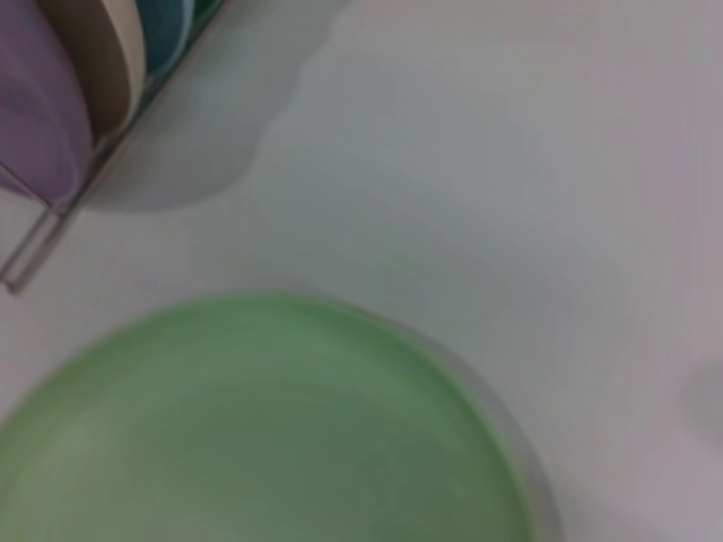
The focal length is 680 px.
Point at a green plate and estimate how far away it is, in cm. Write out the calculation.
Pixel: (259, 429)
Opposite edges: (9, 418), (480, 418)
Span in pixels = 480 - 9 = 471 px
Physical span: about 17.1 cm
Distance = focal length * physical span / span in pixels = 680 * 17.1 / 471 = 24.7 cm
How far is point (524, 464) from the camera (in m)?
0.226
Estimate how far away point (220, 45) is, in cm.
33.4
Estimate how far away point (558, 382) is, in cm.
23.7
